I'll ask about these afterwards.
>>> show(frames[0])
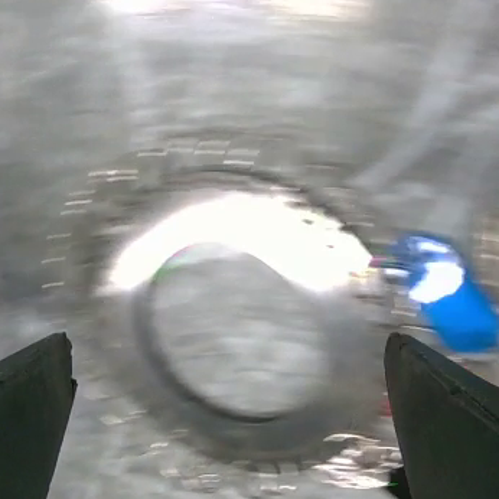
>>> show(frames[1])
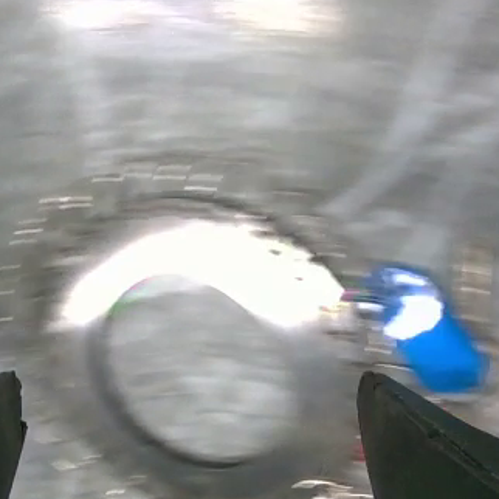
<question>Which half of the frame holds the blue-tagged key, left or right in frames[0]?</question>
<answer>right</answer>
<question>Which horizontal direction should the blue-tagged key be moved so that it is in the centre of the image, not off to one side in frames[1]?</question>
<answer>left</answer>
